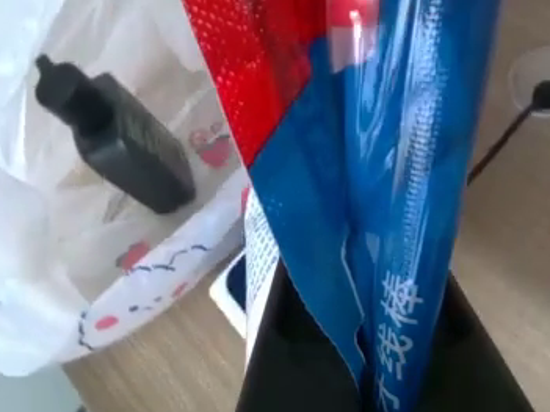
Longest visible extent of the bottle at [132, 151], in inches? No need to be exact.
6
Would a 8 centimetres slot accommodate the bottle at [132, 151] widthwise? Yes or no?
yes
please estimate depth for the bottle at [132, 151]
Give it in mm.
338
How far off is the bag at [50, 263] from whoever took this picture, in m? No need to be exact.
0.39
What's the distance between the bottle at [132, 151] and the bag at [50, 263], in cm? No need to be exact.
13
